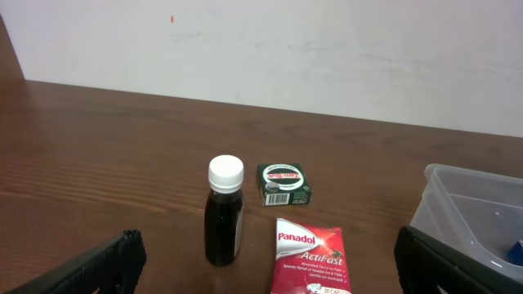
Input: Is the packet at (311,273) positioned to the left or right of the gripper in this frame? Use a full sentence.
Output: With the gripper as reference, the packet at (311,273) sits to the right.
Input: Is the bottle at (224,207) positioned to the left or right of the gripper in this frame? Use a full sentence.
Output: With the gripper as reference, the bottle at (224,207) sits to the left.
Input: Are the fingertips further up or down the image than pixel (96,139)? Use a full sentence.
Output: In the image, the fingertips appear further down.
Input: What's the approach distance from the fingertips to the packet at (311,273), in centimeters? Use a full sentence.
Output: The fingertips would come level with the packet at (311,273) after a forward move of 9.0 cm.
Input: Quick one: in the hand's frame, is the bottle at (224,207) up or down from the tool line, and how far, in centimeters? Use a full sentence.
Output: The up/down offset of the bottle at (224,207) from the tool axis, in the gripper's frame, is 7.5 cm down.
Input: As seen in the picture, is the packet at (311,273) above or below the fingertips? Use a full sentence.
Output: The packet at (311,273) appears below the fingertips in the picture.
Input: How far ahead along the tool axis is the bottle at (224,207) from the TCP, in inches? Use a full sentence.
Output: Ignoring sideways offset, the bottle at (224,207) is ahead of the fingertips along the gripper's pointing direction by 4.4 in.
